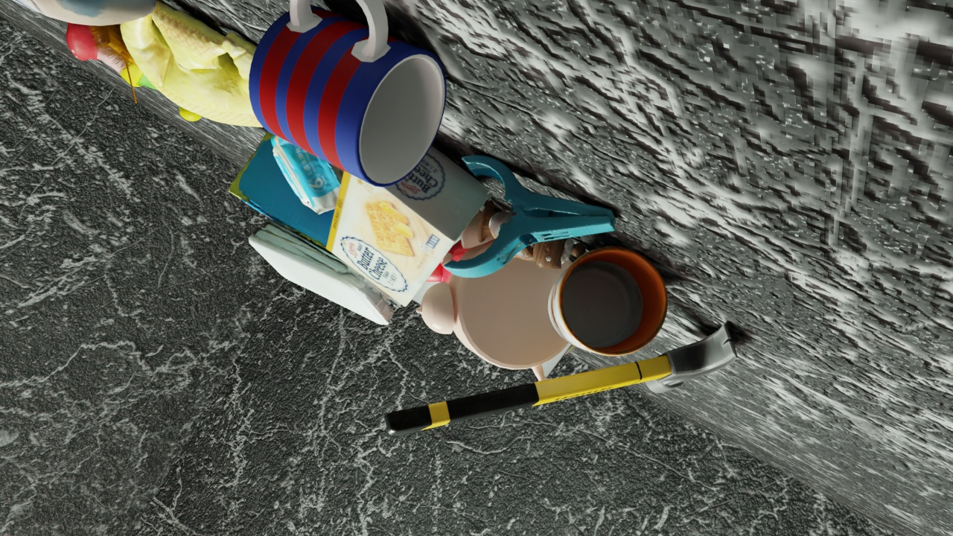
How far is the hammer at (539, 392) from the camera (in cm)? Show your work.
Opposite edges: (388, 432), (732, 341)
Physical size across the line of sight ~ 31.8 cm
Size in pixels = sqrt((732 - 388)**2 + (432 - 341)**2) = 356 px
Focal length ~ 680 px
Depth = focal length * physical size / size in pixels = 680 * 31.8 / 356 = 60.7 cm
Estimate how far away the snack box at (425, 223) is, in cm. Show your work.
Opposite edges: (442, 154), (353, 270)
Physical size across the line of sight ~ 13.1 cm
Size in pixels = sqrt((442 - 353)**2 + (270 - 154)**2) = 146 px
Depth = focal length * physical size / size in pixels = 680 * 13.1 / 146 = 61.0 cm
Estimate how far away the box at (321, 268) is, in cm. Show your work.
Opposite edges: (251, 235), (392, 316)
Physical size across the line of sight ~ 19.0 cm
Size in pixels = sqrt((392 - 251)**2 + (316 - 235)**2) = 163 px
Depth = focal length * physical size / size in pixels = 680 * 19.0 / 163 = 79.3 cm
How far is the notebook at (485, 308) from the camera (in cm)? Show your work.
Opposite edges: (418, 313), (550, 314)
Physical size across the line of sight ~ 15.3 cm
Size in pixels = sqrt((550 - 418)**2 + (314 - 313)**2) = 132 px
Depth = focal length * physical size / size in pixels = 680 * 15.3 / 132 = 78.8 cm
